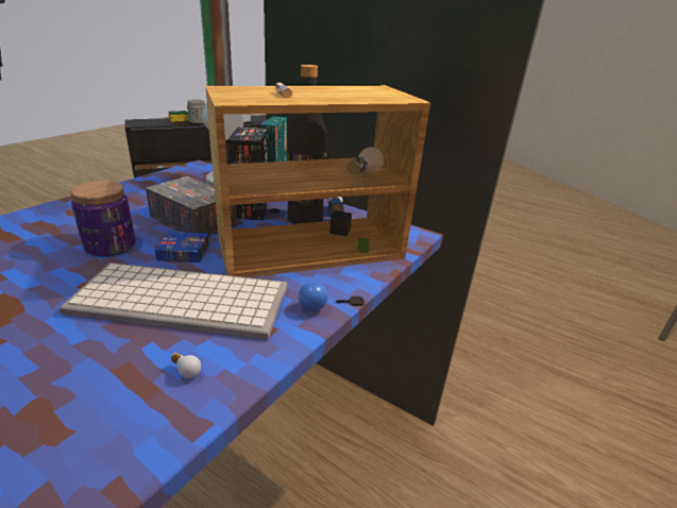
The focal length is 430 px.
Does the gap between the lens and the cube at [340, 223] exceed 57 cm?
yes

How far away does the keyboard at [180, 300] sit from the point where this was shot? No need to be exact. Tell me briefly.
Depth: 62 cm.

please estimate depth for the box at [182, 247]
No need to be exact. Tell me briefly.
Depth: 75 cm.

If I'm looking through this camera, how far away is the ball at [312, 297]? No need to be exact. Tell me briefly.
The depth is 62 cm.

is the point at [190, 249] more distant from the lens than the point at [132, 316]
yes

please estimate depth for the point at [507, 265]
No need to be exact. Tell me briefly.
The depth is 264 cm.

